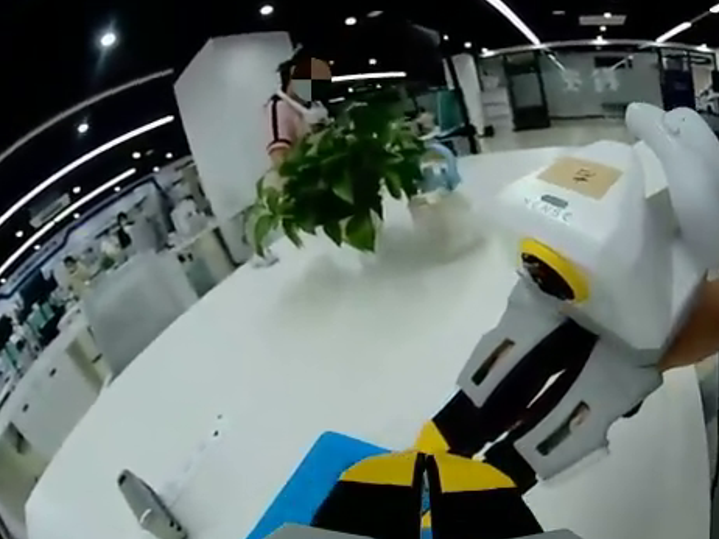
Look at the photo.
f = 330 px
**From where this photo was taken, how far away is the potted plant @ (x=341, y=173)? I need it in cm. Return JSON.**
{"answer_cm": 55.0}

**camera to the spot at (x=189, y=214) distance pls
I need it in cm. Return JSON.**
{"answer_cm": 308.1}

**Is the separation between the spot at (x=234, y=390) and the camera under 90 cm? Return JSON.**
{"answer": true}

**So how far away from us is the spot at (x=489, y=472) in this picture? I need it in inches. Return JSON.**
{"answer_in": 3.1}

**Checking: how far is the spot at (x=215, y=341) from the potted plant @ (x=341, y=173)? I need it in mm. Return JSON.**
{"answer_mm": 452}

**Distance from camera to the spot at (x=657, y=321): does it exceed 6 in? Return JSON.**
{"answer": false}

